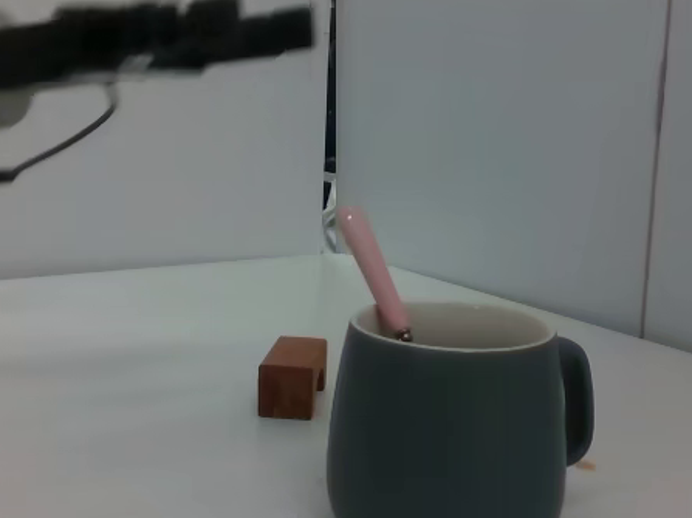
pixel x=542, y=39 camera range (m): 0.76
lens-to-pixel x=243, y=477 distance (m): 0.43
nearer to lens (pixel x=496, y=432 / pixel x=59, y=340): pixel x=496, y=432
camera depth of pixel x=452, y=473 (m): 0.33
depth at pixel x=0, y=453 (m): 0.45
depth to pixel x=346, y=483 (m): 0.35
